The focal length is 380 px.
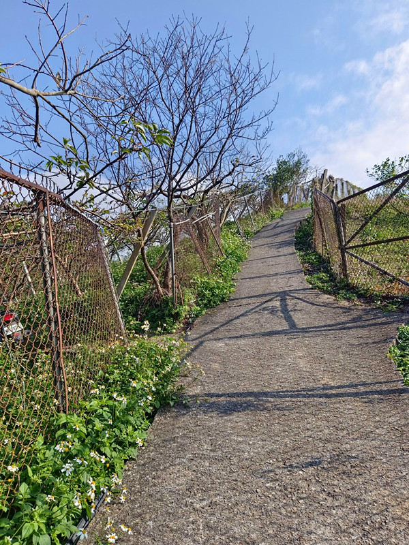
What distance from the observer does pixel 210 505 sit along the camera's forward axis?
2.32 meters

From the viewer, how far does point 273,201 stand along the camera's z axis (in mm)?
21938

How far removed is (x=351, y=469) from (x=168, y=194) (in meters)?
5.25

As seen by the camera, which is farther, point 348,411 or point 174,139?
point 174,139

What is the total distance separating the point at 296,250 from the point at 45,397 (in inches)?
355

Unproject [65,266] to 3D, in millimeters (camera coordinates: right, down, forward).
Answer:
(-1278, -59, 3439)

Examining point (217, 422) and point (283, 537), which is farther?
point (217, 422)

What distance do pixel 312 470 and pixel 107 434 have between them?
4.65 feet

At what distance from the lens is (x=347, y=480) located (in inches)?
93.7

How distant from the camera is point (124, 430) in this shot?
110 inches

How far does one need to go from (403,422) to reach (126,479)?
2.12 m

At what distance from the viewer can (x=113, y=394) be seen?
294 centimetres

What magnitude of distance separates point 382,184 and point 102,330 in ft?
15.3

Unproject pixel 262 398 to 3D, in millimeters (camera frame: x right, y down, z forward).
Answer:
(540, 1171, 3473)

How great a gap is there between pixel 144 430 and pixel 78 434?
2.62ft

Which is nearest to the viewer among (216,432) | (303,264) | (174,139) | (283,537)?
(283,537)

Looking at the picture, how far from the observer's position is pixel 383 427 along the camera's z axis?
9.40ft

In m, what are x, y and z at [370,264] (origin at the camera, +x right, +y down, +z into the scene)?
(2.75, -0.13, 6.21)

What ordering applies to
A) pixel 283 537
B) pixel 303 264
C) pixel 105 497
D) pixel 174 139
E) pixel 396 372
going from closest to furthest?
1. pixel 283 537
2. pixel 105 497
3. pixel 396 372
4. pixel 174 139
5. pixel 303 264

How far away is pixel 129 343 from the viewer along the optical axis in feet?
14.3

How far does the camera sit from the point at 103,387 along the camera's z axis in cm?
322

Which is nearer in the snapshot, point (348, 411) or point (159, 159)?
point (348, 411)

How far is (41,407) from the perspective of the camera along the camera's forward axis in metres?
2.98
